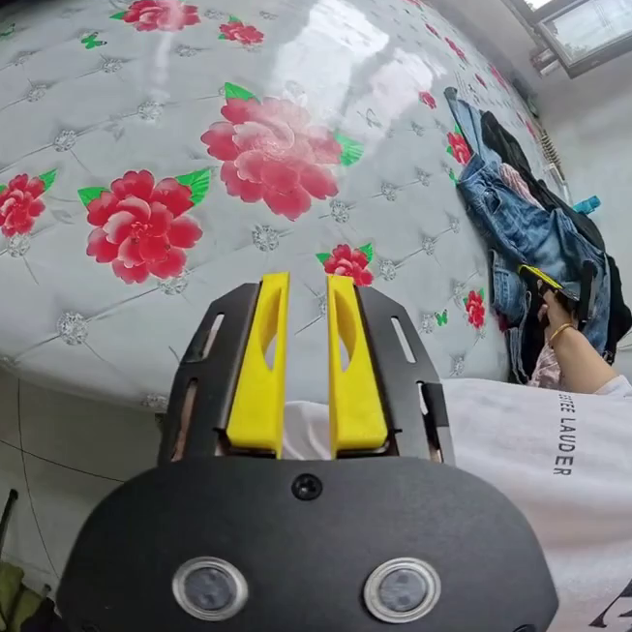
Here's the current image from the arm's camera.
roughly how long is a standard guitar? a standard full-size acoustic guitar is about one metre long.
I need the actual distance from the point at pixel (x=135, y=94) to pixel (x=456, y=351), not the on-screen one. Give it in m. 0.643 meters.
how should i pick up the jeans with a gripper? pinch a thick fold and lift slowly
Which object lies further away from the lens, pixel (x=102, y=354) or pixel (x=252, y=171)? Pixel (x=252, y=171).
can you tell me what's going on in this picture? a black gripper with yellow fingers is held over a shiny floral-covered surface, while someone in a white top reaches toward a pile of clothes with another yellow and black tool.
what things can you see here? gripper, floral cover, clothes pile, jeans, person's arm, window
